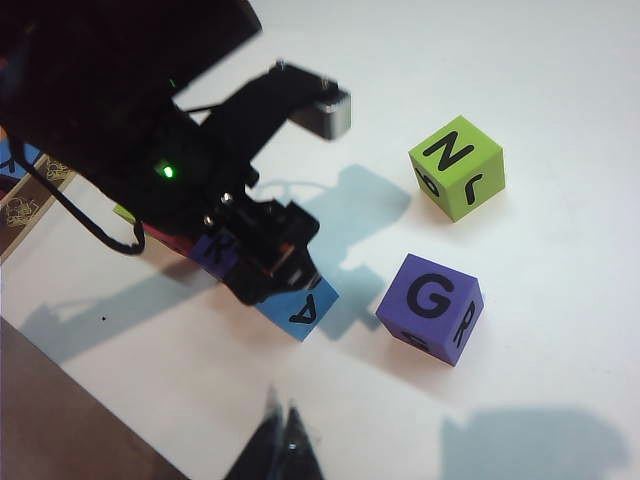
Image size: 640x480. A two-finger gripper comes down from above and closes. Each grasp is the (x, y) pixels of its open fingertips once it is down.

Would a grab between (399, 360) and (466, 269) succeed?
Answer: Yes

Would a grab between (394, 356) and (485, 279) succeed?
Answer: Yes

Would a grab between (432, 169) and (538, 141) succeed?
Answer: No

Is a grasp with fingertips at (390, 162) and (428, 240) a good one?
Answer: No

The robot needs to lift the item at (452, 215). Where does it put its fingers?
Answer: [[409, 169], [505, 189]]

